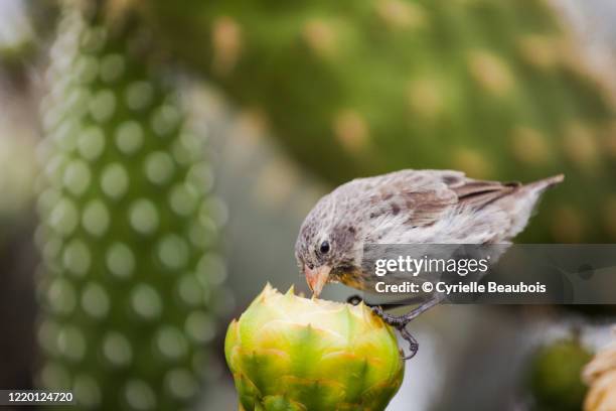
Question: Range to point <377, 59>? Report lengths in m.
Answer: Looks like 0.570 meters.

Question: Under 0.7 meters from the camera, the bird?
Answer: Yes.

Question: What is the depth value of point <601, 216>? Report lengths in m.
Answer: It's about 0.581 meters away.

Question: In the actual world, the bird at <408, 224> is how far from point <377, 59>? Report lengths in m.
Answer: Estimated: 0.170 meters.

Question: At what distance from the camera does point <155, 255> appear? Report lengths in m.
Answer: I'd say 0.585 meters.

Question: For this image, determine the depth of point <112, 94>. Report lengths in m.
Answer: 0.596 meters from the camera.

